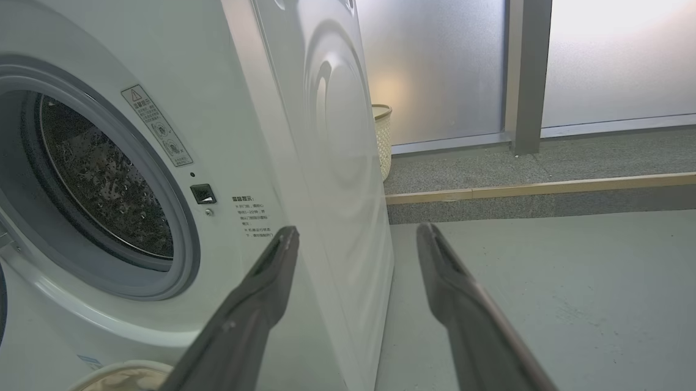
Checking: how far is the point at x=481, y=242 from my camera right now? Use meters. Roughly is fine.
0.90 m
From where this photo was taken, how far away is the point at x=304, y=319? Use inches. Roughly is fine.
14 in
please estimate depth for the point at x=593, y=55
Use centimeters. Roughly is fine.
98 cm
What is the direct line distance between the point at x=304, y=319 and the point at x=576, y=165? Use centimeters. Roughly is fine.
102 cm
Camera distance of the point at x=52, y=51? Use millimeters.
279 mm
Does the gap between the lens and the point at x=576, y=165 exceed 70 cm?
yes
